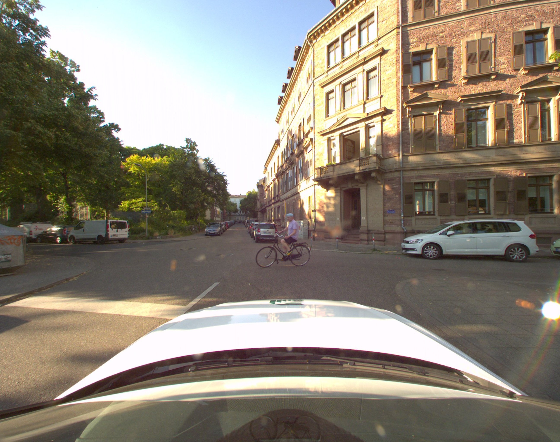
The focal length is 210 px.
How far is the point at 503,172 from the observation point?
11.4 meters

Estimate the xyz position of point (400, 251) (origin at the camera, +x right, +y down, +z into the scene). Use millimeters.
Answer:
(6005, 1642, 10830)

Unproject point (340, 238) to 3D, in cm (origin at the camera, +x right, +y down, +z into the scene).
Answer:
(413, 134, 1532)

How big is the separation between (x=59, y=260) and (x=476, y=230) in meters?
17.6

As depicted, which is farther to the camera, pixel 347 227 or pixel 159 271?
pixel 347 227

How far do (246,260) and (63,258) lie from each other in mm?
8989

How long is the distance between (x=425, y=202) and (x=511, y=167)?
14.4ft

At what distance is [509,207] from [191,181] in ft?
114

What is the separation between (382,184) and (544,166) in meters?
7.77

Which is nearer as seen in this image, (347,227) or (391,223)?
(391,223)

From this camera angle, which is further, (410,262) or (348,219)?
(348,219)

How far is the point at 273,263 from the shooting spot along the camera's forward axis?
6.97 m

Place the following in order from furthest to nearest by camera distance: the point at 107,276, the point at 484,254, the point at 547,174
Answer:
the point at 547,174 > the point at 484,254 > the point at 107,276

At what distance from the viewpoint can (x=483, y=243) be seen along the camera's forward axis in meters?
8.28

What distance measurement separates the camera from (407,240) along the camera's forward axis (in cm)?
962

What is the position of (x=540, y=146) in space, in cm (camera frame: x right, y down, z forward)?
(1349, -381, 1101)

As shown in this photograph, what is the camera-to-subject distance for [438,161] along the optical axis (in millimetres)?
12116

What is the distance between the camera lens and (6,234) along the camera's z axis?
633 cm

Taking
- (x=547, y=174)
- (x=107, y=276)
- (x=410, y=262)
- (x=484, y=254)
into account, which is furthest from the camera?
(x=547, y=174)

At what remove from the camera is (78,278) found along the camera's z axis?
5830mm

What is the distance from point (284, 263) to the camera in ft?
23.4

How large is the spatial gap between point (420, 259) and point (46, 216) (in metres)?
39.7

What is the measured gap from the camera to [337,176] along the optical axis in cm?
1439
